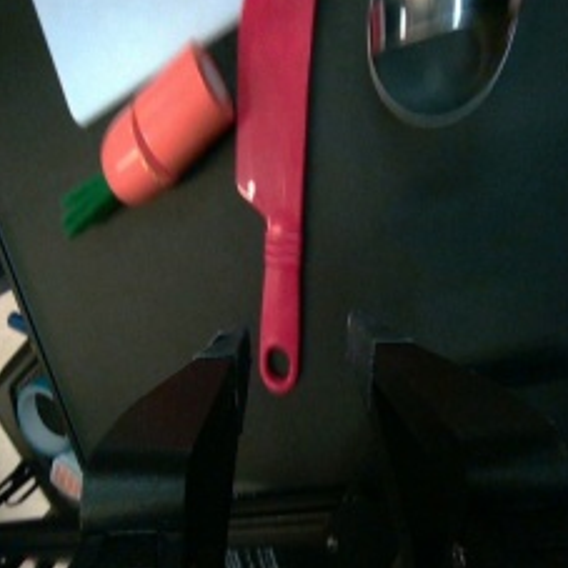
Prompt: How long would a straight line from point (526,326) to the metal cutter located at (446,36) be?
Response: The estimated distance from the metal cutter located at (446,36) to point (526,326) is 112 mm.

Prompt: Depth to the toy carrot located at (158,128), please.
Response: Along the camera's viewing axis, the toy carrot located at (158,128) is 200 mm out.

Prompt: depth of the metal cutter located at (446,36)
Response: The metal cutter located at (446,36) has a depth from the camera of 173 mm.

Prompt: Point (163,68) nearer to the lens than point (271,519)?
Response: yep

Prompt: Guess how far point (336,299) is from the lens.
Response: The estimated depth of point (336,299) from the camera is 222 mm.

Prompt: Which is closer to where the photo was taken from, point (329,474) or point (526,326)?
Response: Of point (526,326) and point (329,474), the one nearer the lens is point (526,326).

